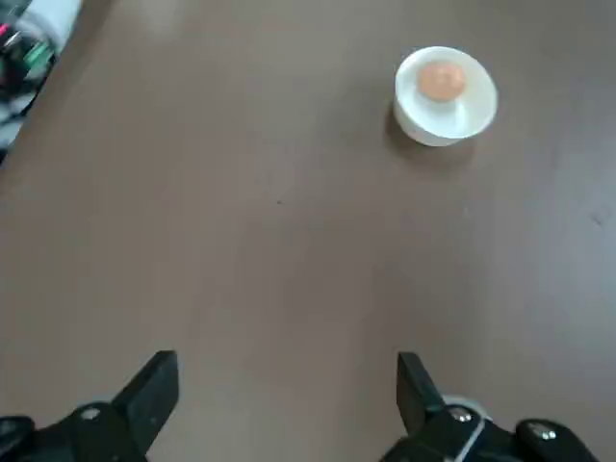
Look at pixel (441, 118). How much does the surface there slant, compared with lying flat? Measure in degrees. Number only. 3
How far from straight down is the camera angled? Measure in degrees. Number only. 15
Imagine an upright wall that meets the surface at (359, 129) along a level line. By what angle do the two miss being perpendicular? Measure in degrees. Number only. 0
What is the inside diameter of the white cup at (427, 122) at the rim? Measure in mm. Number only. 110
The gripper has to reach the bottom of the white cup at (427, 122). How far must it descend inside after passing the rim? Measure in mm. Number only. 46
